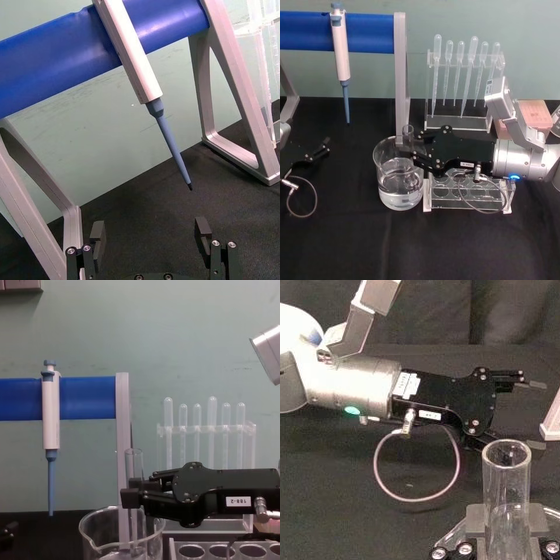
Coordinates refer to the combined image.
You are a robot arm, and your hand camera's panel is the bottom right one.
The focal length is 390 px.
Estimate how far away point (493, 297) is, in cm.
78.4
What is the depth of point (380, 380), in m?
0.359
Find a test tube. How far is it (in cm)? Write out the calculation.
Pixel: (507, 498)
Edge pixels: (483, 517), (528, 516)
Size in the image = sqrt((528 - 483)^2 + (517 - 516)^2) = 45 px
Real size ≈ 1.6 cm
Distance from the camera = focal length * real size / size in the image = 390 * 1.6 / 45 = 13.9 cm
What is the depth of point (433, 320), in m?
0.782
